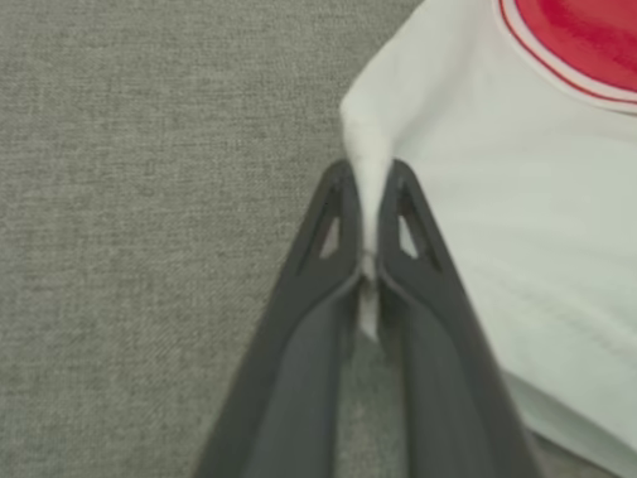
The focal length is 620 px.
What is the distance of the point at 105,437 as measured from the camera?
0.385 ft

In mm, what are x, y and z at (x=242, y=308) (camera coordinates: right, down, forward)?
(-15, 14, 131)

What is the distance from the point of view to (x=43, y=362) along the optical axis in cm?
12.3

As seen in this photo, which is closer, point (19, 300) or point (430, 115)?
point (19, 300)

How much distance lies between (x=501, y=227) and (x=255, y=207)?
5.7 centimetres

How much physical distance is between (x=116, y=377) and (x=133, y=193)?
4.2 cm

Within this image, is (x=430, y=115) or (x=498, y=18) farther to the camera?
(x=498, y=18)

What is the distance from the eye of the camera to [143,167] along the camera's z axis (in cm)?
14.7

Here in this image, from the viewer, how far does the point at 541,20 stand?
185mm

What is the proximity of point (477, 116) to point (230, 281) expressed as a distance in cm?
7.9

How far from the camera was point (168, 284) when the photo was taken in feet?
0.43

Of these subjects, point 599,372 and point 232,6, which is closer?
point 599,372

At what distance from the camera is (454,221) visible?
14.0cm

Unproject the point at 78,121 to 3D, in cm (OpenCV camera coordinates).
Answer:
(-6.0, -2.9, 15.3)

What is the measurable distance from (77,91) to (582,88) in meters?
0.14

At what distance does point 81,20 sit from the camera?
17.4 cm

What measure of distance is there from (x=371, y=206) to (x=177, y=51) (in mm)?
100

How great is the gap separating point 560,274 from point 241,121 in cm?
8.5

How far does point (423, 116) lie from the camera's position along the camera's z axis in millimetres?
152

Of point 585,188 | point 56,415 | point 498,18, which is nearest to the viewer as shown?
point 56,415

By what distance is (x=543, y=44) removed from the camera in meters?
0.18

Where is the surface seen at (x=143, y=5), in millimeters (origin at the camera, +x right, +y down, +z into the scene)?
(-53, -71, 180)

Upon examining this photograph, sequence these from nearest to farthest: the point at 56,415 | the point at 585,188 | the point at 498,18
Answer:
1. the point at 56,415
2. the point at 585,188
3. the point at 498,18
